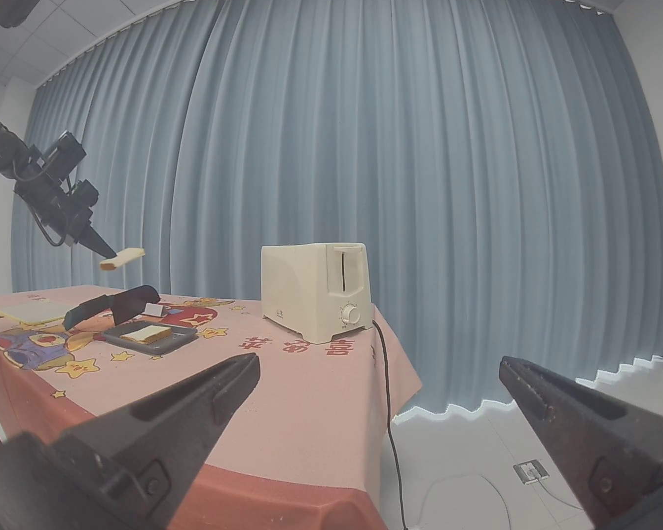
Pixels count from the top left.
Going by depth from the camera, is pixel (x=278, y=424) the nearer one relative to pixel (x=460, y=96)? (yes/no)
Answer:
yes
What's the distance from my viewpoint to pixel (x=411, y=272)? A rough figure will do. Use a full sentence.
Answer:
Pixel (x=411, y=272) lies at roughly 47 in from the camera.
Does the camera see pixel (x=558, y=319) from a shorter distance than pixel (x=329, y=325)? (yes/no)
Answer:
no
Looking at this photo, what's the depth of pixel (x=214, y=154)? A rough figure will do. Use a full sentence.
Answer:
Pixel (x=214, y=154) is at a depth of 51 in.
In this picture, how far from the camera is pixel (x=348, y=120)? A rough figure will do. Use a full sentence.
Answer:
The z-distance from the camera to pixel (x=348, y=120) is 46 in.
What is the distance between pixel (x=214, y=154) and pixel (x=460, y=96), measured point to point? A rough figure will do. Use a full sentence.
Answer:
The segment joining pixel (x=214, y=154) and pixel (x=460, y=96) has a length of 54 in.
